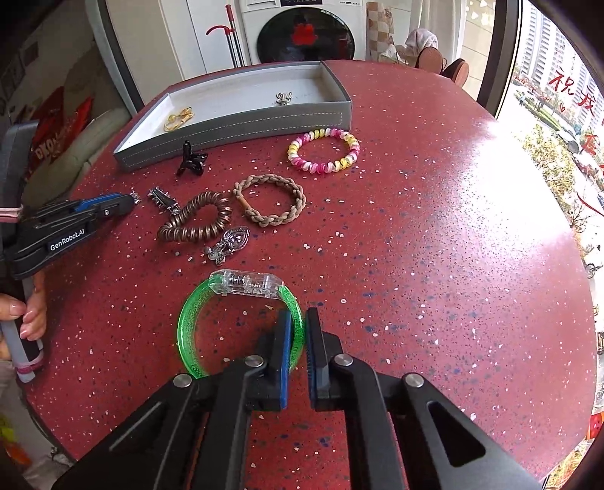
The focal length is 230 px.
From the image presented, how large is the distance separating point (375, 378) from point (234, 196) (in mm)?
171

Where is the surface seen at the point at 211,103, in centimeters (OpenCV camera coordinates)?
(-13.7, -25.1, 29.9)

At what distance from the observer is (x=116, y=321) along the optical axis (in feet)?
0.459

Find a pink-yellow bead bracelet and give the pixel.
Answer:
[324,151]

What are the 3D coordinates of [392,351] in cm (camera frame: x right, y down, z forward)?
(5.6, 5.4, 11.8)

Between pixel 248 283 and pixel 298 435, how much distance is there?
93mm

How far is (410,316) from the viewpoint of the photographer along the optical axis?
5.00 inches

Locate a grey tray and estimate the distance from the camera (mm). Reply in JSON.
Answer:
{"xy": [234, 128], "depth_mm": 212}

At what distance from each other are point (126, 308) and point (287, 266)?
0.436 ft

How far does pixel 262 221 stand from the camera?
0.161 metres

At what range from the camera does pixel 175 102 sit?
0.327 metres

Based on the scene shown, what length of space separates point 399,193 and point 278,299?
0.427ft

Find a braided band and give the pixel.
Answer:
(271, 200)

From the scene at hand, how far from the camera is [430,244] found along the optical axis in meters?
0.149

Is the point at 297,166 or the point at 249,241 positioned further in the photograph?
the point at 297,166

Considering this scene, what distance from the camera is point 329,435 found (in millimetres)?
98

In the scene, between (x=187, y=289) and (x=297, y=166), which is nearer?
(x=187, y=289)

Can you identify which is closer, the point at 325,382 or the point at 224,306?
the point at 325,382

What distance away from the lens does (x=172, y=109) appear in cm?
32.5

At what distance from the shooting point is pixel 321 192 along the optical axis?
0.180 meters

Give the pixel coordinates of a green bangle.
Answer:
(196,324)
